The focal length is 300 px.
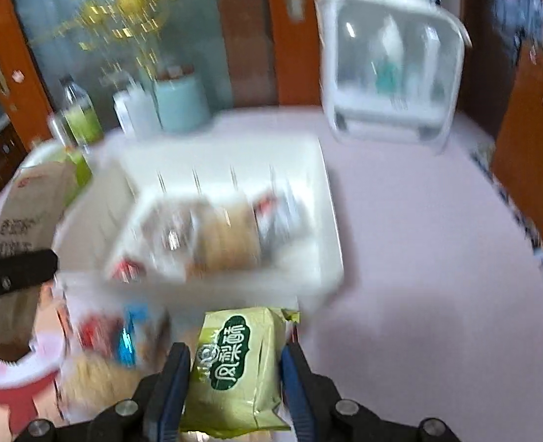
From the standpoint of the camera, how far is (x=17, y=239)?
0.413 ft

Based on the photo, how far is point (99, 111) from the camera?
68.6cm

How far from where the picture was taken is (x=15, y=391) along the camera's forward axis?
23.1 cm

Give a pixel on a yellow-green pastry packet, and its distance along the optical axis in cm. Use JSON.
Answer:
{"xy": [239, 371], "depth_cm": 10.7}

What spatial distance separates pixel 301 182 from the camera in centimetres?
46.3

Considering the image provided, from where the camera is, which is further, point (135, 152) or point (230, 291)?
point (135, 152)

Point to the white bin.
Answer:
(326, 209)

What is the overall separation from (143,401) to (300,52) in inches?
27.80

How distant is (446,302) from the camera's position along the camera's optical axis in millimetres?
323

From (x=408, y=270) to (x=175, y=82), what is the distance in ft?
1.769

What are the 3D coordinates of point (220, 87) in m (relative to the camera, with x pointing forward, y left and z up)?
(0.693, 0.115, 0.337)

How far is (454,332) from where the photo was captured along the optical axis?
0.965ft

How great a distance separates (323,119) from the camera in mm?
650

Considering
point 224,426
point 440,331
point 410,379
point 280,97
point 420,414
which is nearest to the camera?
point 224,426

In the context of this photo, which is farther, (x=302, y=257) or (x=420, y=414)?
(x=302, y=257)

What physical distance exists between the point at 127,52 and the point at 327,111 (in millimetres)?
483

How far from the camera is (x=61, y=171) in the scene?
14.3 centimetres

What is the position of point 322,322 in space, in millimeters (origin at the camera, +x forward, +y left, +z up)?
(313, -57, -108)

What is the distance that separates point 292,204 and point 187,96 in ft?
1.209
